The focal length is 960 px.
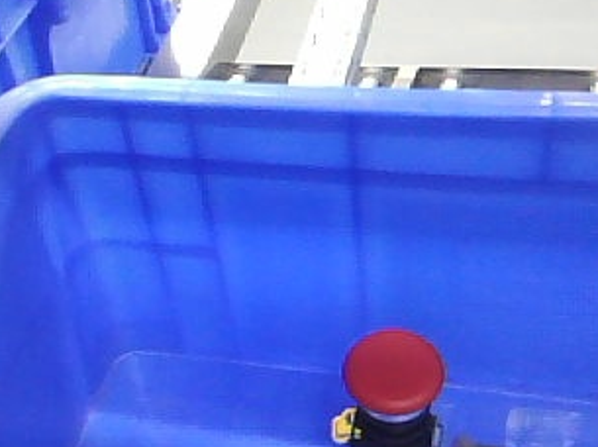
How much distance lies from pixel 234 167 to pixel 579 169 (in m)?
0.126

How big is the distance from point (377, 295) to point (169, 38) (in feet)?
1.140

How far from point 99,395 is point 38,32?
0.627ft

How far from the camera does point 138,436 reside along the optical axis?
43.5 centimetres

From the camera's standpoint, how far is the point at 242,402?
44.4cm

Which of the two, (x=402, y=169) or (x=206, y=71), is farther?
(x=206, y=71)

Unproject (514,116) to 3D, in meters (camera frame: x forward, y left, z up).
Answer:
(0.334, -0.072, 0.036)

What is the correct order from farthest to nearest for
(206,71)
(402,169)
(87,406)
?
1. (206,71)
2. (87,406)
3. (402,169)

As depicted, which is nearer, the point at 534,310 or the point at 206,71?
the point at 534,310

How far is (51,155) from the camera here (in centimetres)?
38.6

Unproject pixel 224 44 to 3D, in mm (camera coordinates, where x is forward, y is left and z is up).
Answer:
(706, 55, 131)

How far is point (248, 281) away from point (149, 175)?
67mm

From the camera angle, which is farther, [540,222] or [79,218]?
[79,218]

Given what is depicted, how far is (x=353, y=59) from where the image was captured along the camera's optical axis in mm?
670

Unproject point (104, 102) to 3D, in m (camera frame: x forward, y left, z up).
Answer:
(0.370, 0.075, 0.047)

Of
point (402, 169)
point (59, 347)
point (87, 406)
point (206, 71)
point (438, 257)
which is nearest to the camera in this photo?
point (402, 169)

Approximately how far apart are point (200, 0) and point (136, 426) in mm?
383

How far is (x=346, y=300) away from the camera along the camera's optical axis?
16.38 inches

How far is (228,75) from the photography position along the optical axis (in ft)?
2.246

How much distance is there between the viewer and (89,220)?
412 mm

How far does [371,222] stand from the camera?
38.1 cm

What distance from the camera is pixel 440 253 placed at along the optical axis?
1.264ft

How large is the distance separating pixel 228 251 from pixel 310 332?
0.057 meters
